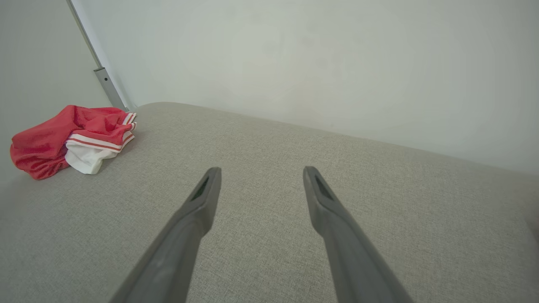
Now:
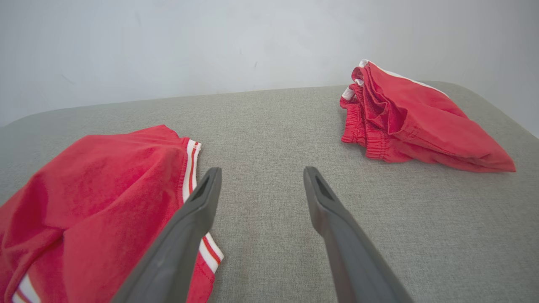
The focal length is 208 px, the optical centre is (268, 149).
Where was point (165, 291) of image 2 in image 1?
on the gripper
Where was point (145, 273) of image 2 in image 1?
on the gripper
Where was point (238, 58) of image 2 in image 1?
[373, 97]
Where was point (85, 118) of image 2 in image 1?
[214, 126]
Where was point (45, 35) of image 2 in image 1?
[192, 33]
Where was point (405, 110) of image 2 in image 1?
out of view
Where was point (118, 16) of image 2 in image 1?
[264, 30]
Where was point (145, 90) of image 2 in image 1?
[261, 102]
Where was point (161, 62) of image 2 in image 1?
[287, 81]
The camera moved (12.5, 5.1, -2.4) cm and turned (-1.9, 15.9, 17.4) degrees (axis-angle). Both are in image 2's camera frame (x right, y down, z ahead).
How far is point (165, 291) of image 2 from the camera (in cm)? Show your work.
In image 1: it moves with the camera, so can't triangulate
Estimated depth ~ 5.4 cm
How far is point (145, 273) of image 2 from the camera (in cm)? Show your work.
In image 1: it moves with the camera, so can't triangulate
Estimated depth ~ 5.6 cm
